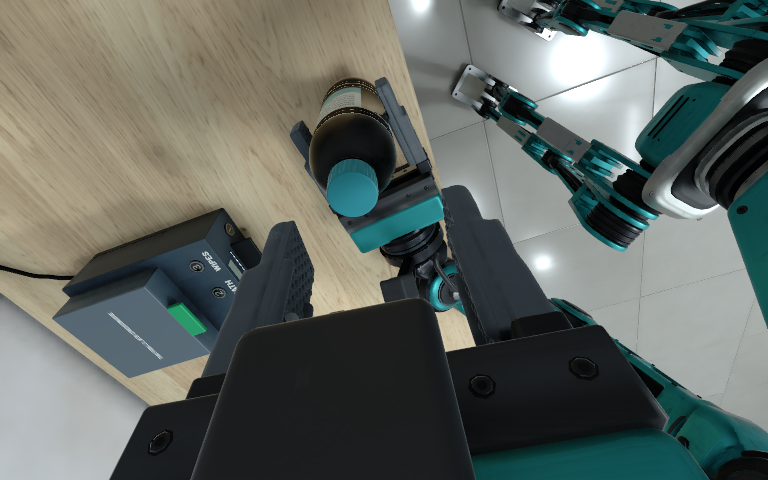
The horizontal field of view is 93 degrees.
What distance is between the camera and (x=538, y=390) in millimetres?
63

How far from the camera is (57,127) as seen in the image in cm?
40.8

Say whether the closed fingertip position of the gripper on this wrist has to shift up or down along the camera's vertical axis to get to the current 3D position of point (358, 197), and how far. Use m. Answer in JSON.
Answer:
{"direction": "up", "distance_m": 0.023}

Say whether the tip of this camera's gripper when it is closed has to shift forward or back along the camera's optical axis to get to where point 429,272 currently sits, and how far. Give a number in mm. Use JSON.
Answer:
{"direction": "forward", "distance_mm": 222}

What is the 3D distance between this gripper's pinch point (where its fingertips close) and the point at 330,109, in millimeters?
169

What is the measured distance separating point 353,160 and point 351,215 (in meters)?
0.035

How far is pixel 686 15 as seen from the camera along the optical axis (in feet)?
2.240

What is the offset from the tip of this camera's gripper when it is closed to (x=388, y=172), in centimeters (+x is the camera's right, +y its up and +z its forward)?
(0.8, 4.5, 10.7)

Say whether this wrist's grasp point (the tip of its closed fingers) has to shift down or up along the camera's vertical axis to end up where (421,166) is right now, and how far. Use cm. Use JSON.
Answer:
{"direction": "up", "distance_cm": 6.2}

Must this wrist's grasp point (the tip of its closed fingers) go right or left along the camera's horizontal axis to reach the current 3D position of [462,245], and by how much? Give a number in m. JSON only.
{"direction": "right", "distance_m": 0.029}

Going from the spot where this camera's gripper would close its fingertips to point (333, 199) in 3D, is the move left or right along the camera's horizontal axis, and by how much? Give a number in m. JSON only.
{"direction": "left", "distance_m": 0.028}

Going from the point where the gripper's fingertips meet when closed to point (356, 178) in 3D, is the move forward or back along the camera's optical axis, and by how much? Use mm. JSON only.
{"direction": "forward", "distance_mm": 67}

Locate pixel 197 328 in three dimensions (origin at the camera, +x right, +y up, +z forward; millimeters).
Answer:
(-224, -106, 441)

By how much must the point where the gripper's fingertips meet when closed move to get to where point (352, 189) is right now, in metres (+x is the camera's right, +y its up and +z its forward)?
(-0.015, 0.028, 0.071)

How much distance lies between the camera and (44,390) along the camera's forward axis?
21.75 inches

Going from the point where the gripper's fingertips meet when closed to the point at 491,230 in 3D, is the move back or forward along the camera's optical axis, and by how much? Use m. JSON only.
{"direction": "back", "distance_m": 0.041}

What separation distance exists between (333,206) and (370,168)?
0.034 meters

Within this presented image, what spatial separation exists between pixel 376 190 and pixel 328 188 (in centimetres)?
3.0

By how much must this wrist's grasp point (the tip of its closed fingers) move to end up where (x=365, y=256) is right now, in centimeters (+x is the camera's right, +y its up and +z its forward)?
(-2.3, -2.8, 37.6)

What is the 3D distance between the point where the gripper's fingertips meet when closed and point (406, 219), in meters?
0.193
